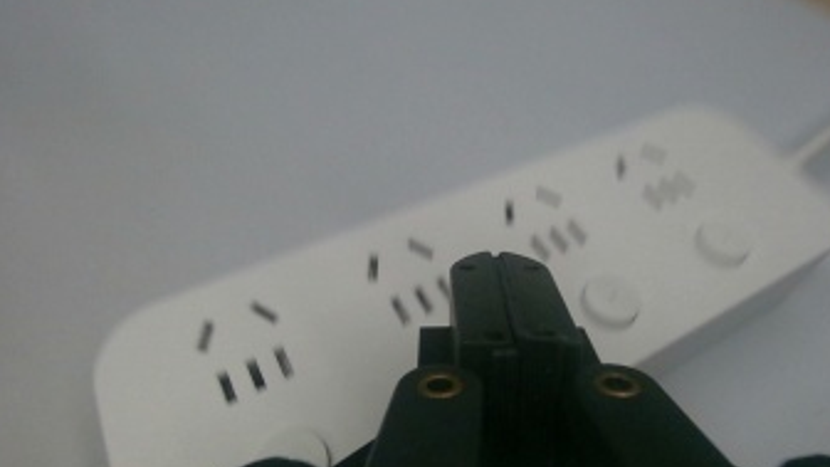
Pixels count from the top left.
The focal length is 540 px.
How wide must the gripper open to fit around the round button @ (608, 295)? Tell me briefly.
Somewhere near 0.014 m.
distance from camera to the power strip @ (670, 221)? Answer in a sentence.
It's about 0.151 m away.
